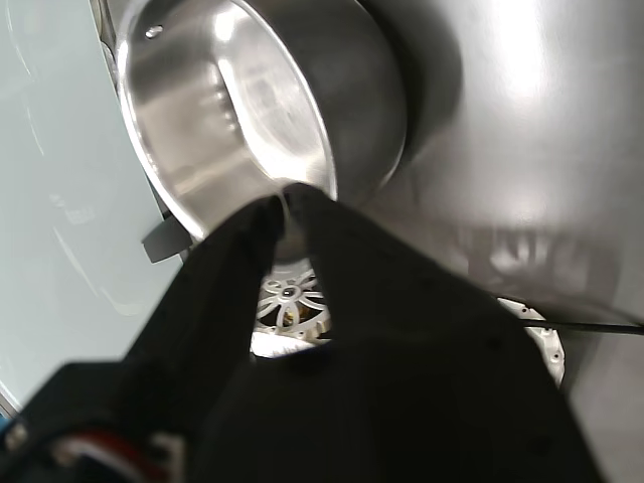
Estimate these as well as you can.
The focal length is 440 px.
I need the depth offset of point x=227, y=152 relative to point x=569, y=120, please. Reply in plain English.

Seen from the camera, point x=227, y=152 lies further off than point x=569, y=120 by about 0.166m.

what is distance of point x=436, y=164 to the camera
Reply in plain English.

The camera is separated from point x=436, y=164 by 0.277m.

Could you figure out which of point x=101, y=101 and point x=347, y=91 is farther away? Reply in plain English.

Of point x=101, y=101 and point x=347, y=91, the camera is farther from point x=101, y=101.

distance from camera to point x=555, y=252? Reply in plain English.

The distance from the camera to point x=555, y=252 is 0.251m.

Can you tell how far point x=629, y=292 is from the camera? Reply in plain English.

The photo places point x=629, y=292 at a depth of 0.222m.

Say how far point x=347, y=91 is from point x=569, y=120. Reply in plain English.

The Euclidean distance from point x=347, y=91 to point x=569, y=120 measures 0.127m.

